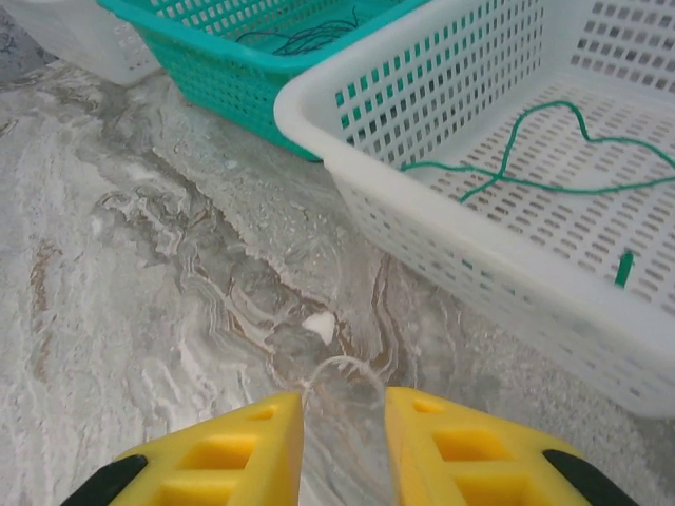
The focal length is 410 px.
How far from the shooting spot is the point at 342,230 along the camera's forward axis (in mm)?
291

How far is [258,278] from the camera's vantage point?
0.270 meters

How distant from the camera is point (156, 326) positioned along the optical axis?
0.829 ft

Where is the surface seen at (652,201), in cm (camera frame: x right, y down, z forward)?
(21.2, -3.5, 27.6)

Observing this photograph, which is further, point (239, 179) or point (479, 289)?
point (239, 179)

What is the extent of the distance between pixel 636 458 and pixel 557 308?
0.302 ft

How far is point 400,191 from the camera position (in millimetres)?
160

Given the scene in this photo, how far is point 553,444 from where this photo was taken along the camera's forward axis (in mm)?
65

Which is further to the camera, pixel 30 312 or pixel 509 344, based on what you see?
pixel 30 312

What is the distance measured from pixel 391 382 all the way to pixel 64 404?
18.0 centimetres

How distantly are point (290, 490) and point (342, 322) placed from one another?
0.553 feet

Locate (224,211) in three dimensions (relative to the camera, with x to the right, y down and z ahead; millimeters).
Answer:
(-87, -32, 313)

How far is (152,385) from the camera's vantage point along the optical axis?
228mm

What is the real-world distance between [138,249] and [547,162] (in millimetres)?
310

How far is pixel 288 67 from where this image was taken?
9.27 inches

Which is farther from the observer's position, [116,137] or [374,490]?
[116,137]

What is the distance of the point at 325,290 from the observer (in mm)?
260

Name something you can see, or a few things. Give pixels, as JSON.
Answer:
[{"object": "green cable", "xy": [572, 106]}]
